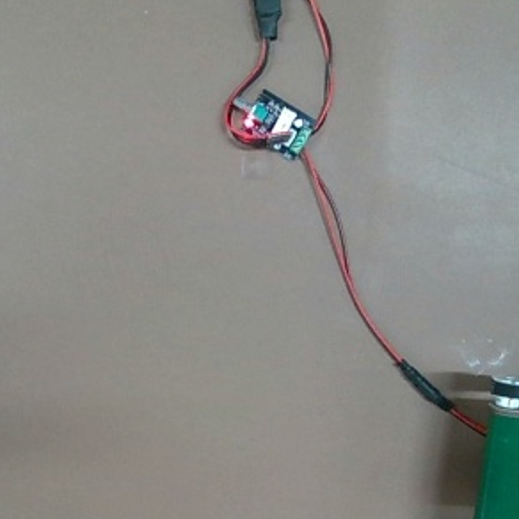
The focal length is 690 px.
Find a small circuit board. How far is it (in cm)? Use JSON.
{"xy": [272, 119], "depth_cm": 53.3}
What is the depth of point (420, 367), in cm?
57.6
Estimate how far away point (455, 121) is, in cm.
54.0
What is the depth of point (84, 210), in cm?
55.4
